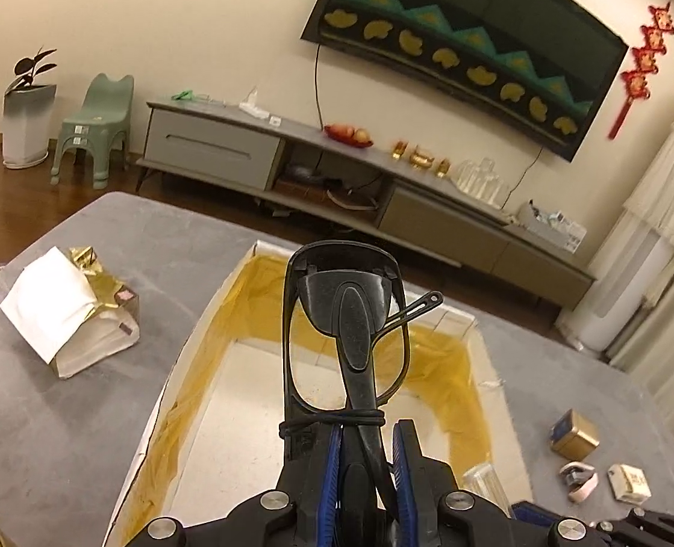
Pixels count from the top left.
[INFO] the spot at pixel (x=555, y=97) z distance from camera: 1409 millimeters
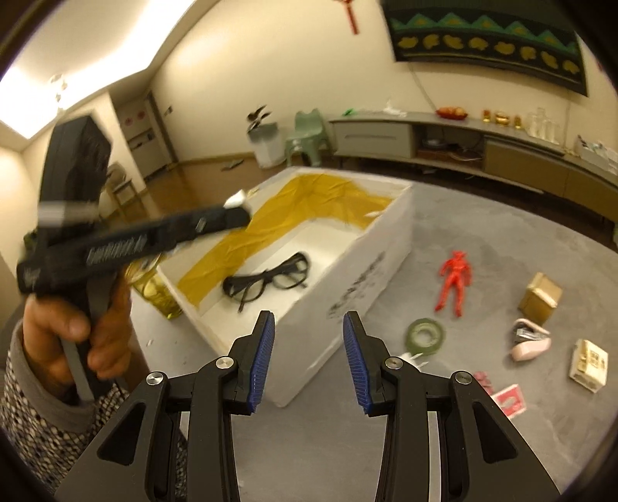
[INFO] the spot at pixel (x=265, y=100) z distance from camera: 2155 millimeters
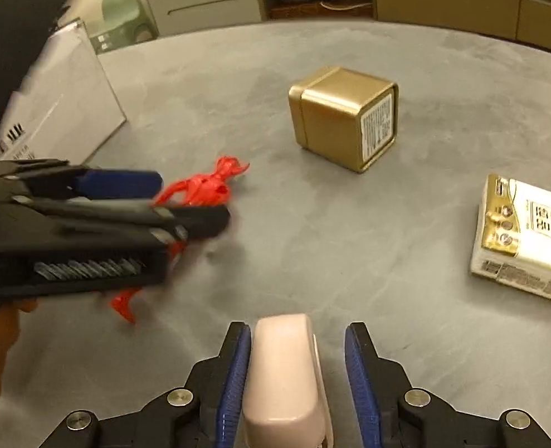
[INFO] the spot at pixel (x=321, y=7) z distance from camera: 1247 millimeters
